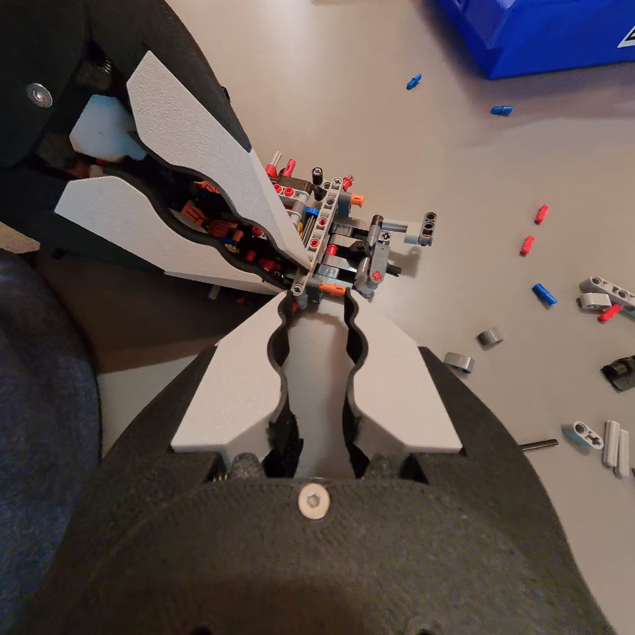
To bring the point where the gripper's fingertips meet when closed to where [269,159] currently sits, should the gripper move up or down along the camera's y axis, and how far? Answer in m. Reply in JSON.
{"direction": "up", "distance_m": 0.117}

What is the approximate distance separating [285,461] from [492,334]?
0.140 metres

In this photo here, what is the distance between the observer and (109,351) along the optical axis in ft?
0.541

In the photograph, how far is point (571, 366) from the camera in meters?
0.159

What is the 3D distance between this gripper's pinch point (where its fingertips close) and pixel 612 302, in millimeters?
190

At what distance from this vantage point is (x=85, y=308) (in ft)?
0.573

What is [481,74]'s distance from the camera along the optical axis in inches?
10.17

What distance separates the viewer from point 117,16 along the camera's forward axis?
0.082 meters

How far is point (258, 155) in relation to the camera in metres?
0.223

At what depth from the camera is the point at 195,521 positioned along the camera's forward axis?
47mm

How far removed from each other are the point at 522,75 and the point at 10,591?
47.1cm

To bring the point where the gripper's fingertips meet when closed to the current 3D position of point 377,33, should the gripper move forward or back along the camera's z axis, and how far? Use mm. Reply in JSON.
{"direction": "forward", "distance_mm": 132}

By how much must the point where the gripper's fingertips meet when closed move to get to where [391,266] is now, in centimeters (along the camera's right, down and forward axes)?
(4.2, -1.4, 0.0)

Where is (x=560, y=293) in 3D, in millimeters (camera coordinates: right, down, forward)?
(161, -16, 176)

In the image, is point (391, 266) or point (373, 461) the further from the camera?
point (391, 266)

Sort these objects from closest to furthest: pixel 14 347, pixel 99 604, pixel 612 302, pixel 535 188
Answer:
1. pixel 99 604
2. pixel 14 347
3. pixel 612 302
4. pixel 535 188

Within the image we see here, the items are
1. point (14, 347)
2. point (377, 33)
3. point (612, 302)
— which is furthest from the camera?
point (377, 33)

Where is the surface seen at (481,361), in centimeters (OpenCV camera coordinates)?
(9.9, 2.6, 16.1)

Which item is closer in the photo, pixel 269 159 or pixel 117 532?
pixel 117 532

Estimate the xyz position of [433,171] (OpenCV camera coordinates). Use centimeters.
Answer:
(9.3, -11.8, 21.5)

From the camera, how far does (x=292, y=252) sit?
137mm

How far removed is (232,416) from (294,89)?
30.5 centimetres

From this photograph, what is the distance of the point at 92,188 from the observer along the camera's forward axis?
0.099 m

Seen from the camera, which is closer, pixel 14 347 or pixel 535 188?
pixel 14 347

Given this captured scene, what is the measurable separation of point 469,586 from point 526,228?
0.746ft

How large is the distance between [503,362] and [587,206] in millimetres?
150

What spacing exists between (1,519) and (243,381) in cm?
9.7
